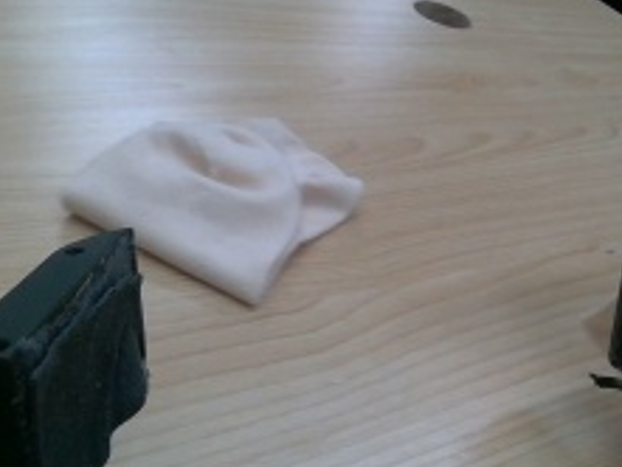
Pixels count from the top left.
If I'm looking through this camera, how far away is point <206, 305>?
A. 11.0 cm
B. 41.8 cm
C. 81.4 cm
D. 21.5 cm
D.
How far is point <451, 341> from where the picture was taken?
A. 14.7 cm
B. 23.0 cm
B.
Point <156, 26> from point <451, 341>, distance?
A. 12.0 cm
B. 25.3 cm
B.
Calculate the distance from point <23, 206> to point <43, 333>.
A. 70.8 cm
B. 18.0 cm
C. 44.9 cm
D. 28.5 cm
B.
